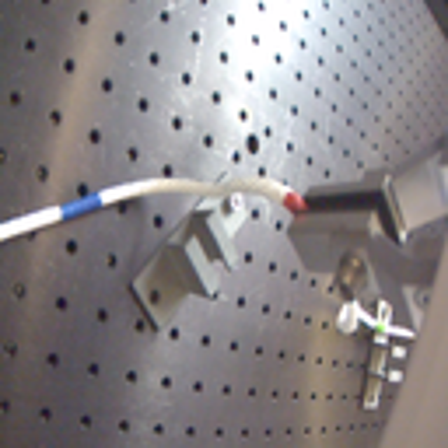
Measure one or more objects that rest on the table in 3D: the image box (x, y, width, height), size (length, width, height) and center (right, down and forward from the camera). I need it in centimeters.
- gray metal bracket: [133, 196, 115, 133]; [8.4, 5.0, 2.9]; [-1.2, 1.7, 22.5] cm

